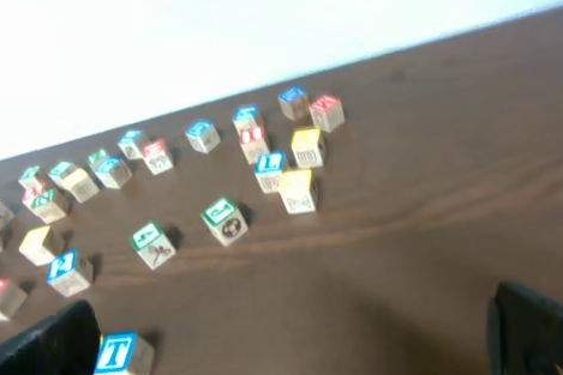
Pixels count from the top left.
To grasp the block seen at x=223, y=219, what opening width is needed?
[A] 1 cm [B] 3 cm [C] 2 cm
[B]
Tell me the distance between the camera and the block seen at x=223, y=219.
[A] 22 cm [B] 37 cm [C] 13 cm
[B]
